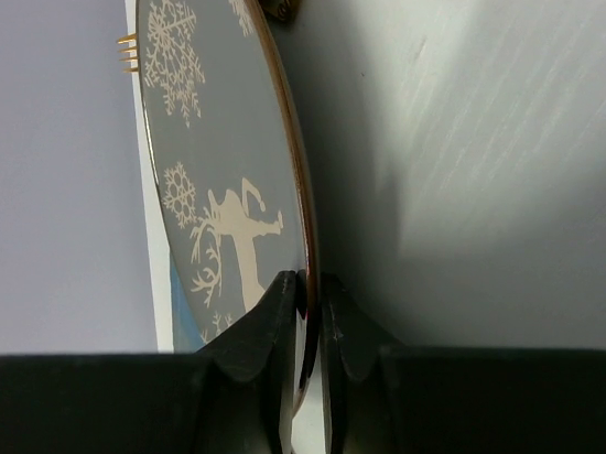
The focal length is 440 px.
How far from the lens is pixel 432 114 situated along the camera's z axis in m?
0.095

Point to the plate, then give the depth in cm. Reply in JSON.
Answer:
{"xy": [225, 146], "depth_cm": 19.7}

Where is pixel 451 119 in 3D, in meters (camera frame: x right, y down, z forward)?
(0.031, -0.023, 0.091)

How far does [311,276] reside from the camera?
12.1 centimetres

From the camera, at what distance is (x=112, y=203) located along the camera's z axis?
56.7 centimetres

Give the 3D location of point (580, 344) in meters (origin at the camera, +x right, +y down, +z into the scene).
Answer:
(0.050, 0.021, 0.076)

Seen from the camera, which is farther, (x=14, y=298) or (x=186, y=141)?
(x=14, y=298)

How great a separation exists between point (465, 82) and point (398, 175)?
0.098ft

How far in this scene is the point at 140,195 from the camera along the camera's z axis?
57.9 cm

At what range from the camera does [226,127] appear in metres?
0.190

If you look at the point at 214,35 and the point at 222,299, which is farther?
the point at 222,299

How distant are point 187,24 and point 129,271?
551 mm

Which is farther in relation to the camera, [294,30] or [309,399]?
[309,399]

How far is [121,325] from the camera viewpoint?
0.755 meters

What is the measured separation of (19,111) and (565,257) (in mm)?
500

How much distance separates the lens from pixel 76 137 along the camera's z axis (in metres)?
0.479

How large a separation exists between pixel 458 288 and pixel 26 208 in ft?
1.797

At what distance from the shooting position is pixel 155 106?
25.8 centimetres
